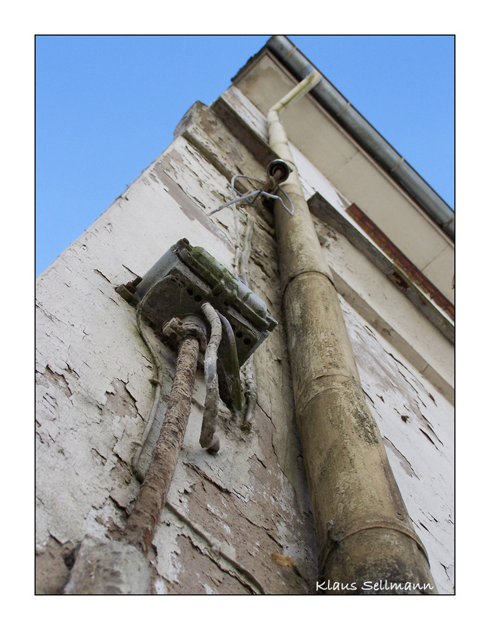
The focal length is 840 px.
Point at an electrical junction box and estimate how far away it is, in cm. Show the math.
Pixel: (198, 288)
Edge pixels: (158, 260), (255, 348)
Apparent span = sqrt((255 - 158)^2 + (348 - 260)^2) = 131 px
Actual span ≈ 20.0 cm
Distance from the camera = focal length * actual span / apparent span = 840 * 20.0 / 131 = 128.2 cm
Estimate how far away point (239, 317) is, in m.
1.306
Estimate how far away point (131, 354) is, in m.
1.197
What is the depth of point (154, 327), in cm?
128.3
